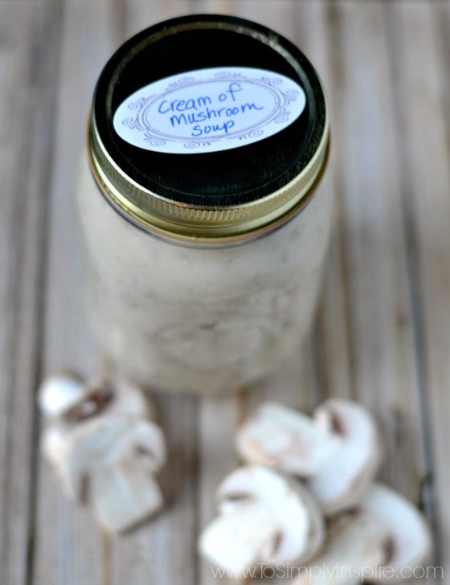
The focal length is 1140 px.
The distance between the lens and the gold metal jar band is 335 millimeters.
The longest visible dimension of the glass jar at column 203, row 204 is 117 millimeters.
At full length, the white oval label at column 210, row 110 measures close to 59 millimeters.
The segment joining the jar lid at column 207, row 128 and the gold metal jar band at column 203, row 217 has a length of 29 millimeters.
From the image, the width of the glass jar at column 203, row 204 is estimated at 79 millimeters.
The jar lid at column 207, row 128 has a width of 73 millimeters.
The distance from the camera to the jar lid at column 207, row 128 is 345 millimeters.
